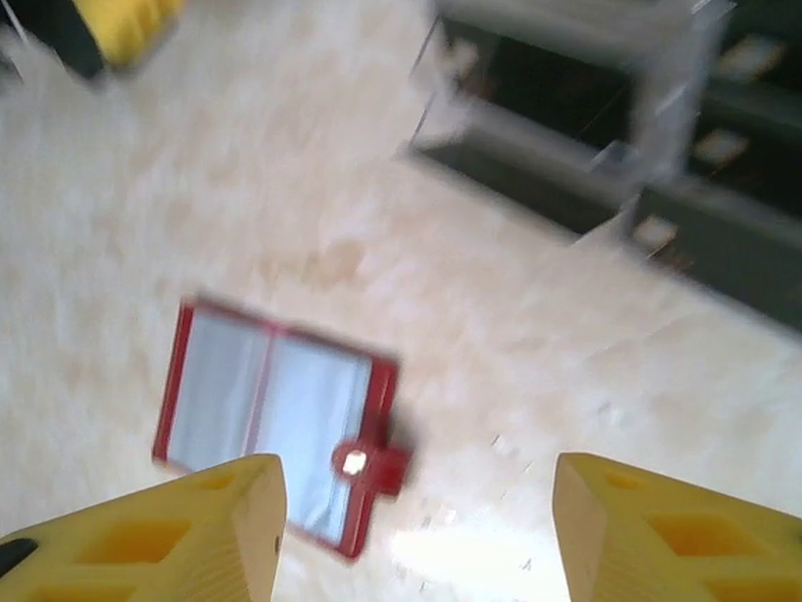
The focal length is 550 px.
- Looking across the image horizontally, which side of the gripper fingers is the red cover at [374, 468] on?
= left
- Determine whether the small red folding card holder at [258, 384] must move left or right to become horizontally centred in the image.
= right
